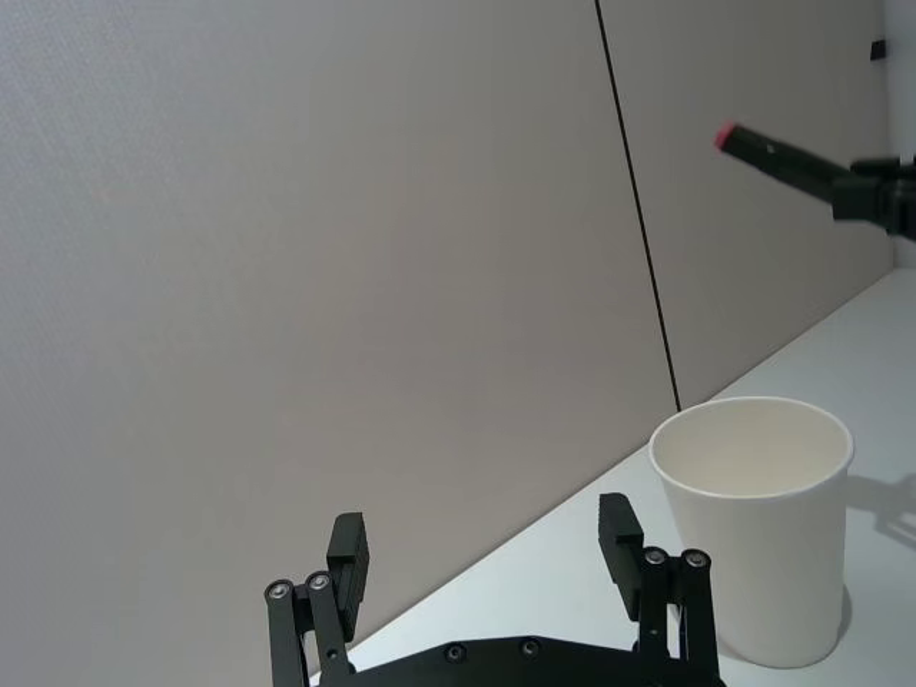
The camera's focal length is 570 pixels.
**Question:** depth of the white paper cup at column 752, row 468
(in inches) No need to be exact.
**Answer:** 12

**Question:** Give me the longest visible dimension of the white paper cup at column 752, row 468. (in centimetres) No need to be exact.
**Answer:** 13

